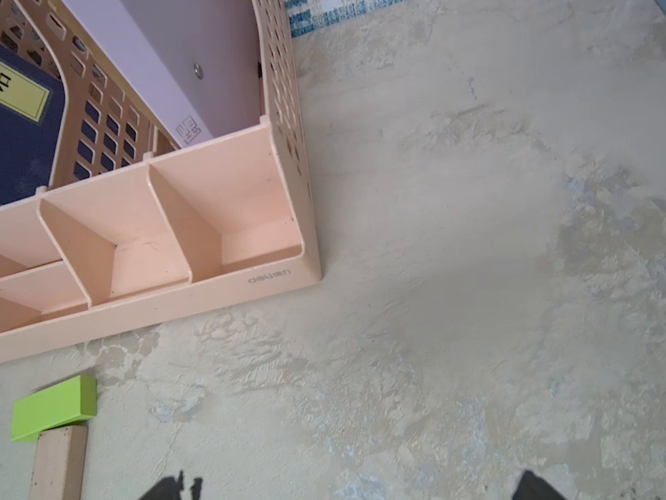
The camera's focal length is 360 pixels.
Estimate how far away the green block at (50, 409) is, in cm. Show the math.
Actual span: about 6.6 cm
Opposite edges: (12, 425), (96, 392)
Apparent span = sqrt((96 - 12)^2 + (425 - 392)^2) = 90 px
Depth = focal length * actual span / apparent span = 360 * 6.6 / 90 = 26.4 cm
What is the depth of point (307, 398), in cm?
25.5
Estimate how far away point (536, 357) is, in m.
0.234
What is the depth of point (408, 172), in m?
0.302
